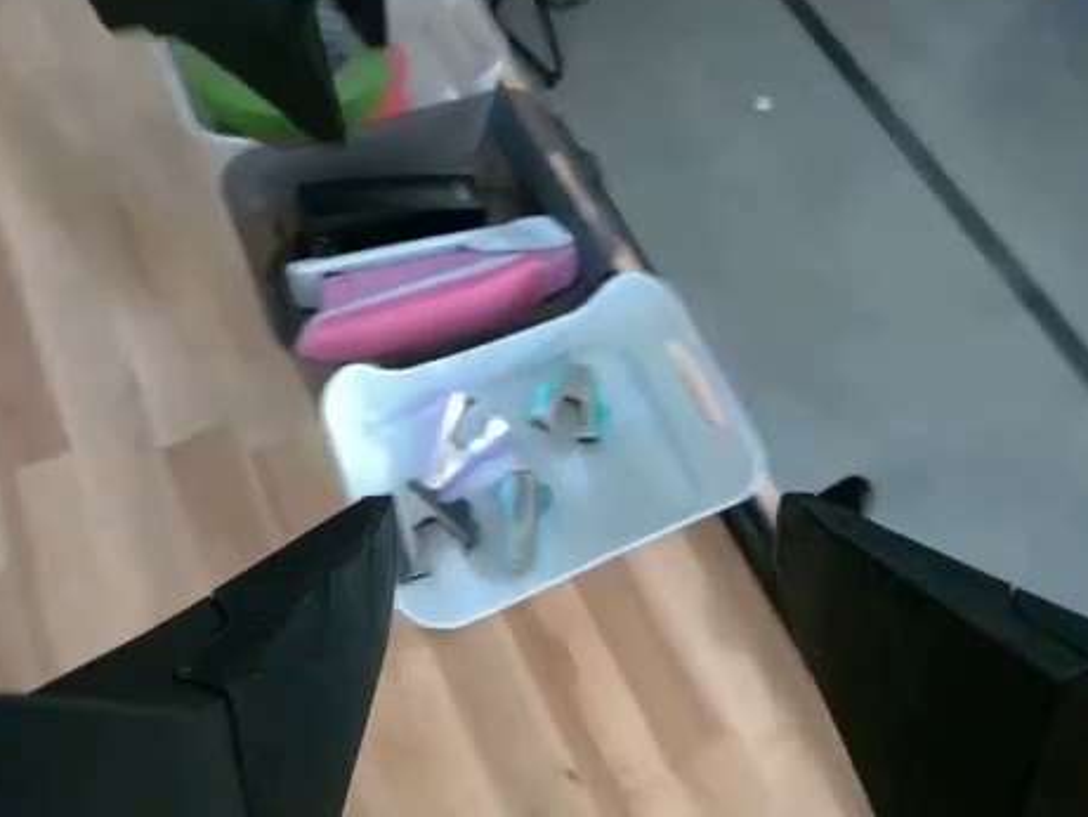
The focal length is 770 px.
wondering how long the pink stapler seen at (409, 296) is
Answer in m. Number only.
0.158
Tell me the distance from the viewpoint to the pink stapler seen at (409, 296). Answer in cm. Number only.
42.7
